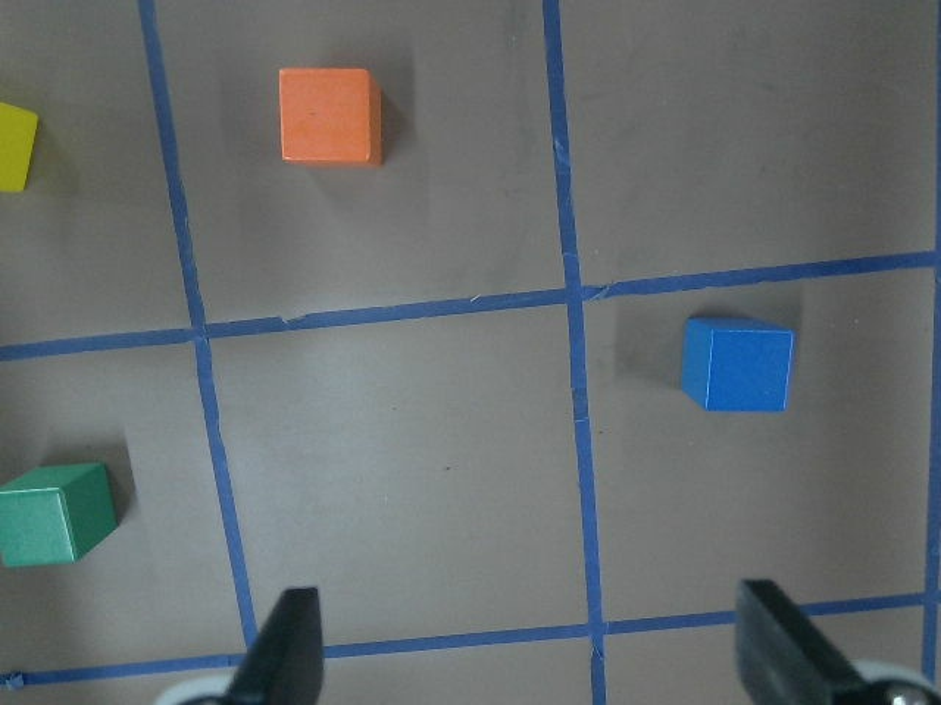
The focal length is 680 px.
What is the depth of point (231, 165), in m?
0.428
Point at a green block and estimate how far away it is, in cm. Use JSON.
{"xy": [56, 510], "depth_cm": 41.8}
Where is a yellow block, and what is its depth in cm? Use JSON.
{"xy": [18, 124], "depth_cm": 40.4}
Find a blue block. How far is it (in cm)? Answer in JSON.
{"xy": [737, 359], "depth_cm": 39.7}
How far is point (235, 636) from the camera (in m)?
0.489
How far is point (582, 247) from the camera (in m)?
0.435
